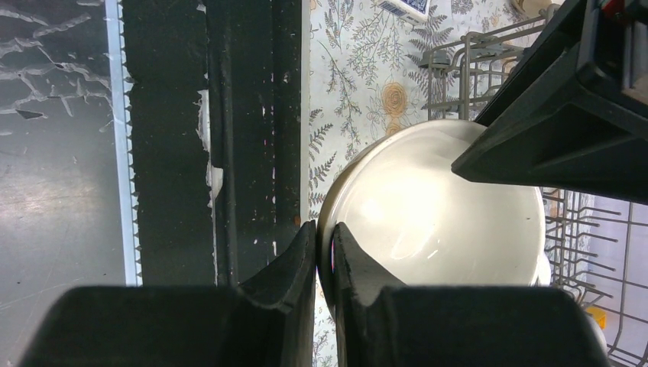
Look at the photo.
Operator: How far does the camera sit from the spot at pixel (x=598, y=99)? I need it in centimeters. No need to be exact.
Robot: It's 8 cm away.
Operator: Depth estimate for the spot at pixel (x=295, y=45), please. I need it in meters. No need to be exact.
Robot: Depth: 0.32 m.
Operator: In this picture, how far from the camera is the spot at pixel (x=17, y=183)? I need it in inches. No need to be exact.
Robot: Maybe 9 in.
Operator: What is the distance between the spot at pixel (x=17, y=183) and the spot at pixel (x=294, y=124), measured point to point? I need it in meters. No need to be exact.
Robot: The distance is about 0.21 m.
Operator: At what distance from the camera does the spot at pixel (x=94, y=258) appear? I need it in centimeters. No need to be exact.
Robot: 25 cm, roughly.
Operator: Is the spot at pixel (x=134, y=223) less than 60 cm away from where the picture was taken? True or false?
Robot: True.
